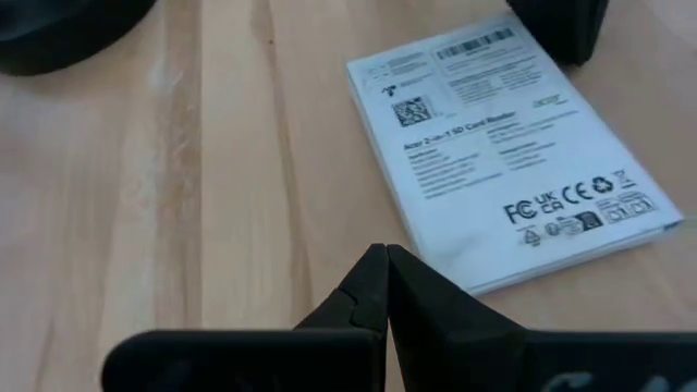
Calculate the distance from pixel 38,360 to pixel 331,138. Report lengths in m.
I get 0.16 m.
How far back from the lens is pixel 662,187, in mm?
The depth is 134 mm.
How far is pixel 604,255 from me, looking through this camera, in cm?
Estimated at 13 cm.
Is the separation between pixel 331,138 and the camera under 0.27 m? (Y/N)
Y.
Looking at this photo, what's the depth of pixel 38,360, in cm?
Close to 15 cm.
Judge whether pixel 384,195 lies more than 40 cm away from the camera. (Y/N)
N.
